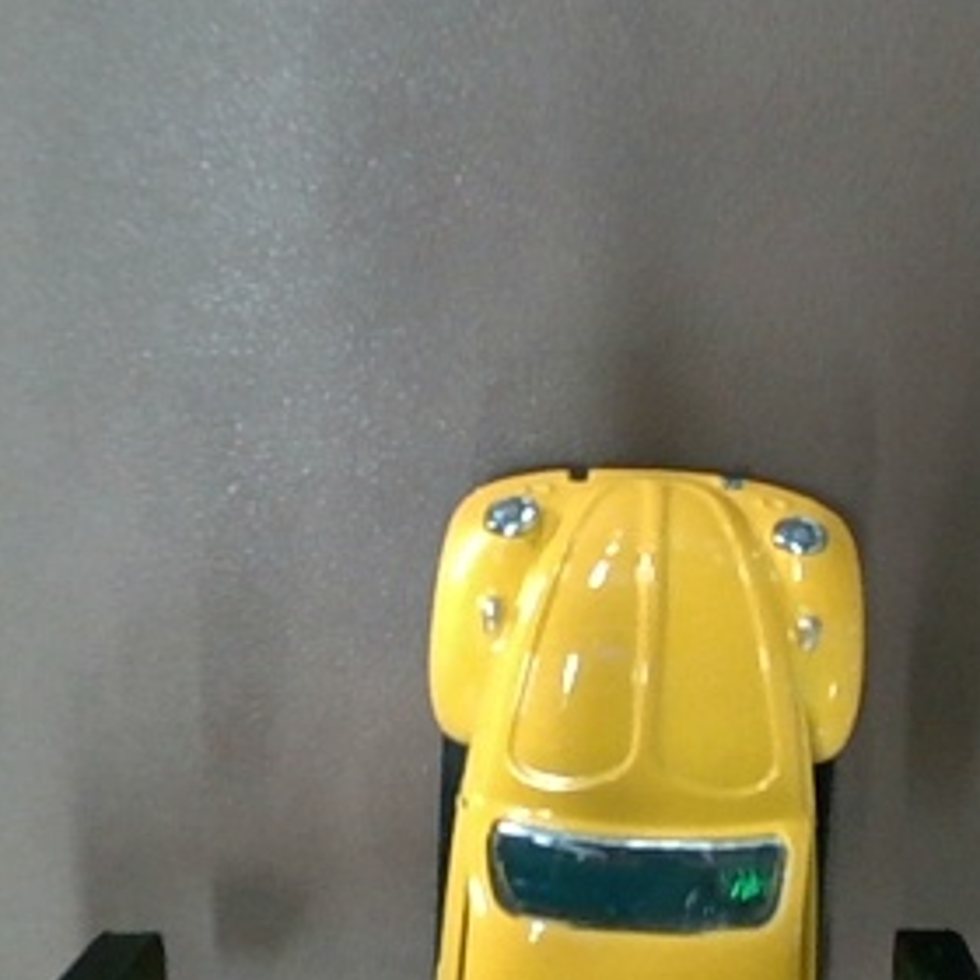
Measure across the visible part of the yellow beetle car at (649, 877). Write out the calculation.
Real size ≈ 3.7 cm
Opposite edges: (442, 872), (817, 882)
Size in the image = √((817 - 442)² + (882 - 872)²) = 375 px
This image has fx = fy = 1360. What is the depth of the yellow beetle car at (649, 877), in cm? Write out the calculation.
Distance = focal length · real size / size in the image = 1360 · 3.7 / 375 = 13.4 cm
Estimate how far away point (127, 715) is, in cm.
15.9
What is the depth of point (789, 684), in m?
0.133
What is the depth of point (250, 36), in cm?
15.0
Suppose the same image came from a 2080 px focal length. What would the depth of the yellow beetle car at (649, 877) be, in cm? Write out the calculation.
Distance = focal length · real size / size in the image = 2080 · 3.7 / 375 = 20.5 cm
